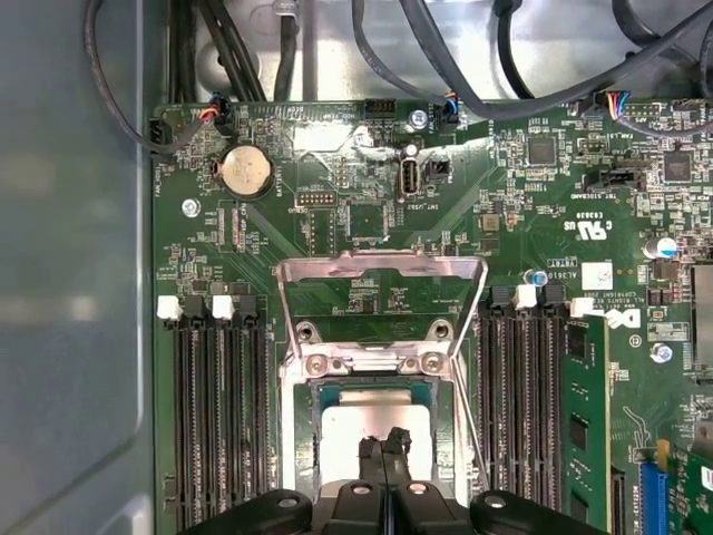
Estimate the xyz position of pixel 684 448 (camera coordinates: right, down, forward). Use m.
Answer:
(0.140, 0.074, 0.185)

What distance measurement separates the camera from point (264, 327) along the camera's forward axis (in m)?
0.182

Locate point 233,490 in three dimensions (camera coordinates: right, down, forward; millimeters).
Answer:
(-50, 89, 180)

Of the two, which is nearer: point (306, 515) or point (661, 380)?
point (306, 515)

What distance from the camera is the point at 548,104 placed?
178 millimetres

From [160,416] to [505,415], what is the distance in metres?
0.142

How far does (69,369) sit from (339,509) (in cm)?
9.3

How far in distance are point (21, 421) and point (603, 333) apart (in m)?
0.178

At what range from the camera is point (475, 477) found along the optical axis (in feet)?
0.597

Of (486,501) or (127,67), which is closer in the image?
(486,501)

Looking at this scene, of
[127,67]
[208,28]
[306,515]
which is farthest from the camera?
[208,28]

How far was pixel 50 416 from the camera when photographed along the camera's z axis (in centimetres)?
12.3

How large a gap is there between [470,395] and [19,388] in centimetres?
15.2

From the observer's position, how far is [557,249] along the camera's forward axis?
18.6 cm

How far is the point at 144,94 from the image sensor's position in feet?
0.584

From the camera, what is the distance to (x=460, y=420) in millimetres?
181

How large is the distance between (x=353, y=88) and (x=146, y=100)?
0.088 meters

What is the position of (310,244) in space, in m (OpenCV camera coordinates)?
(-0.019, -0.012, 0.184)

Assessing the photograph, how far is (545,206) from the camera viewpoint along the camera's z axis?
0.186 metres

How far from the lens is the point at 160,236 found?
0.183 meters

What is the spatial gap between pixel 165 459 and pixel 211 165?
0.122 metres

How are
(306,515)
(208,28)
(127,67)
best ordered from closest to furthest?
1. (306,515)
2. (127,67)
3. (208,28)

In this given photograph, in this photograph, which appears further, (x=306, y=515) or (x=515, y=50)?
(x=515, y=50)
